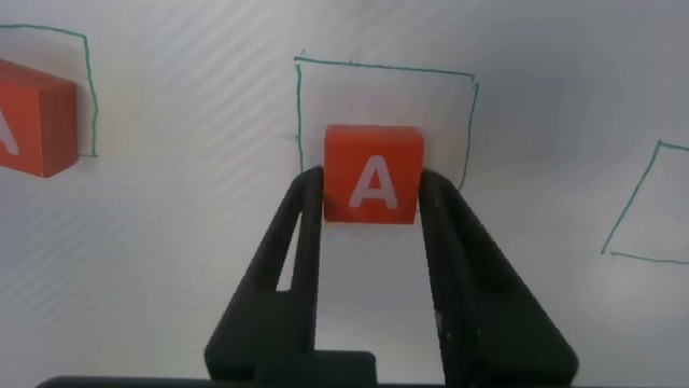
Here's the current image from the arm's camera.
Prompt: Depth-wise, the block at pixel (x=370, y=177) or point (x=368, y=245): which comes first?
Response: The block at pixel (x=370, y=177) is closer.

